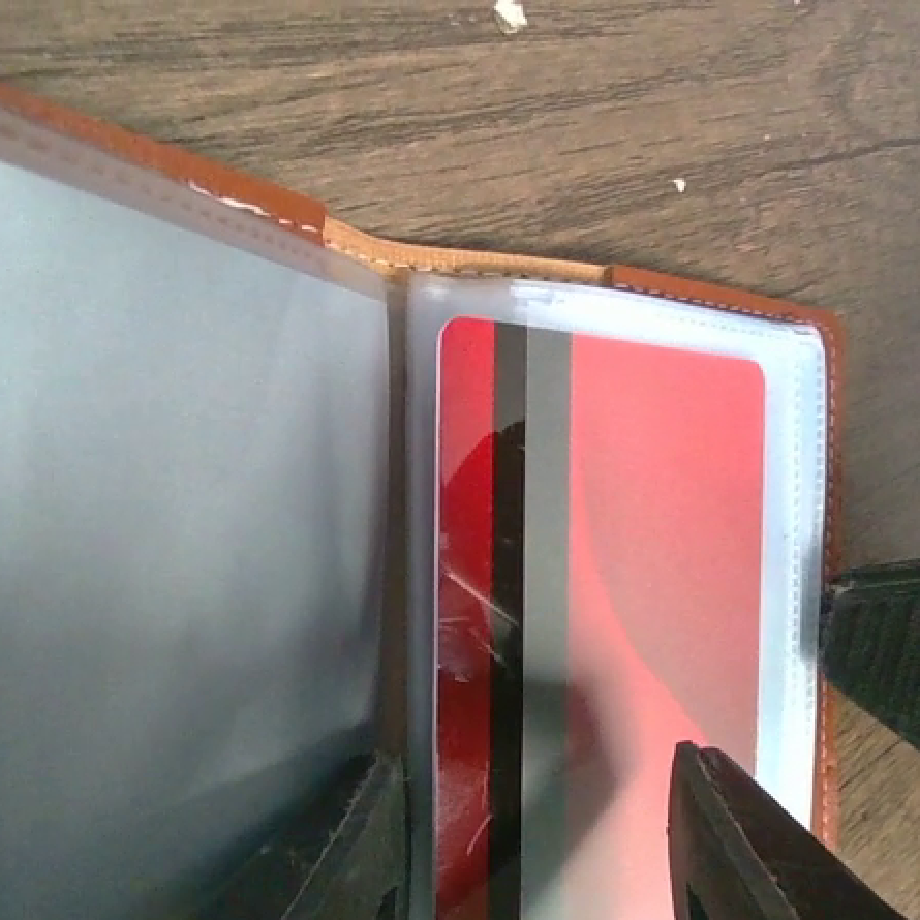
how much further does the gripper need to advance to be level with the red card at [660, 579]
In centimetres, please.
approx. 2.1 centimetres
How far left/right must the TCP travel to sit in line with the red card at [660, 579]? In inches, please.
right 0.6 inches
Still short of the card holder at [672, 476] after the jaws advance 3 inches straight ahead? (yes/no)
no
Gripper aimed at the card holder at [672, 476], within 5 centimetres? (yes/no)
yes
